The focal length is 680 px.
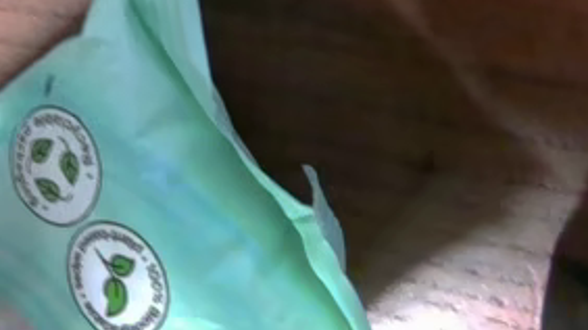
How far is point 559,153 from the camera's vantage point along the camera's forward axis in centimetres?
9.1

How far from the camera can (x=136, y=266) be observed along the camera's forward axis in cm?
7.8

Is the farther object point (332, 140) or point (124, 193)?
point (332, 140)

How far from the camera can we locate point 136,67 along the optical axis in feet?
0.250

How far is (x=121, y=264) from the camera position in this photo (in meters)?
0.078

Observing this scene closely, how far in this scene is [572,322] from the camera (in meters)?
0.087

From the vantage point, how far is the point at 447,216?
99mm

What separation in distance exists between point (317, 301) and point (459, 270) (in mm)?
32

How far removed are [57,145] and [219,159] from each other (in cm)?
2.0

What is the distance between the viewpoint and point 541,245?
0.321ft

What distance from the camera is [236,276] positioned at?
0.077 m

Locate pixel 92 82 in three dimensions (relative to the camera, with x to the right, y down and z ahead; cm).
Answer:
(-2.3, -1.0, 7.7)

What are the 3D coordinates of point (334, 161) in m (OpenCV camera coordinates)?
(0.006, -0.001, 0.099)

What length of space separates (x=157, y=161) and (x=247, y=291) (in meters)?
0.018

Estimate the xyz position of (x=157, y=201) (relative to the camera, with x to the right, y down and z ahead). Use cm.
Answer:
(-1.6, 0.4, 7.6)

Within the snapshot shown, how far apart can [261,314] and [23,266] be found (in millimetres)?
31

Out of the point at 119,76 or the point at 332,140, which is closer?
the point at 119,76

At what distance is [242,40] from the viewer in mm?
93

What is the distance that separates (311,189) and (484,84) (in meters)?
0.028

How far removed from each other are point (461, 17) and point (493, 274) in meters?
0.038
